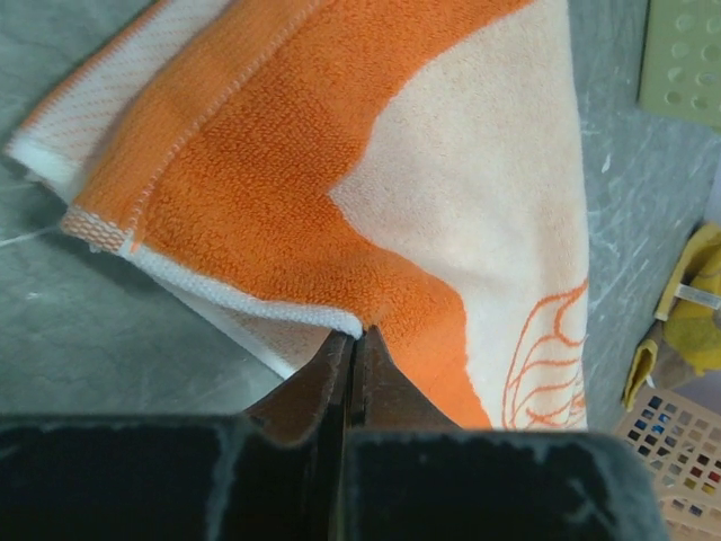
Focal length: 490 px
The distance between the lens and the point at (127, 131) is 4.4 inches.
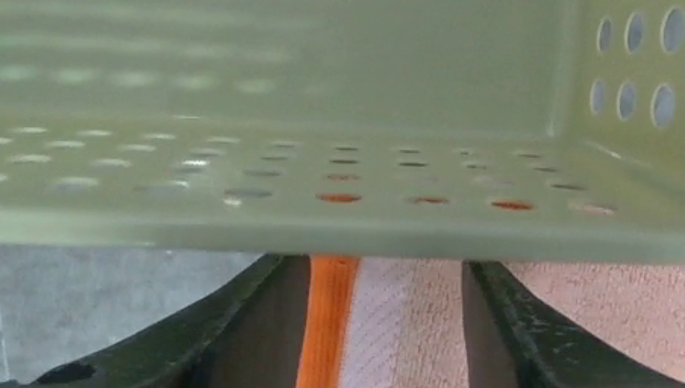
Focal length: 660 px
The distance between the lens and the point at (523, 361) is 3.1 inches.
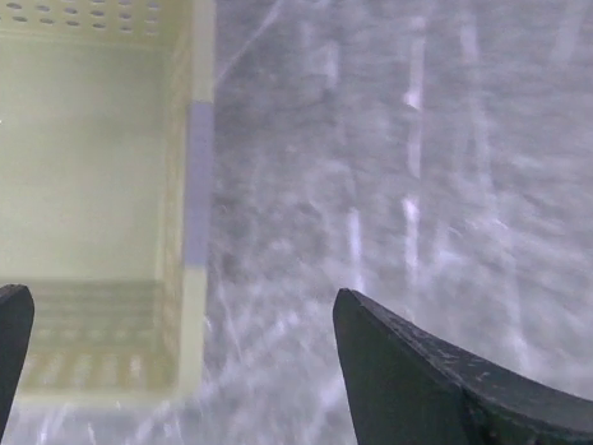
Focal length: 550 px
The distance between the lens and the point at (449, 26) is 15.2 inches.
